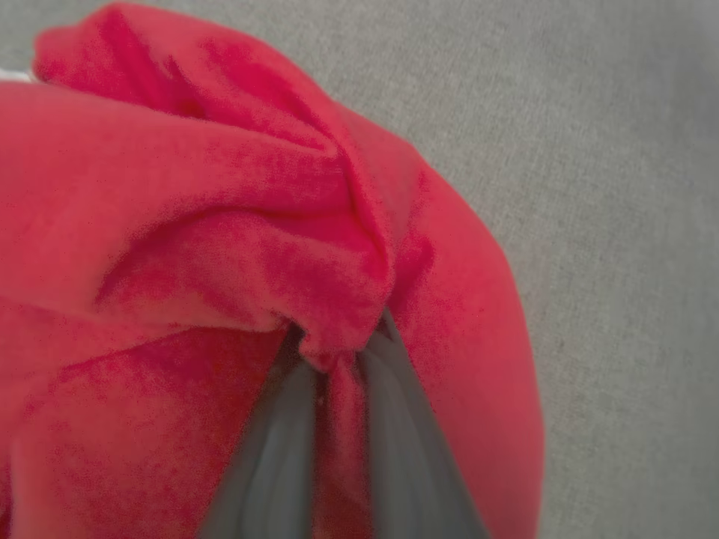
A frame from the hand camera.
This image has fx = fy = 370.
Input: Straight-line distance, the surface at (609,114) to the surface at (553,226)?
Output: ~8.1 centimetres
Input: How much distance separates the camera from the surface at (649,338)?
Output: ~15.6 centimetres
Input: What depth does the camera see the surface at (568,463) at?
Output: ~13.6 centimetres
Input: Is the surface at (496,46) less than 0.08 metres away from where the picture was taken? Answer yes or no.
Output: no
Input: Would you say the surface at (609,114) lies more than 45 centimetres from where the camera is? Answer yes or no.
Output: no
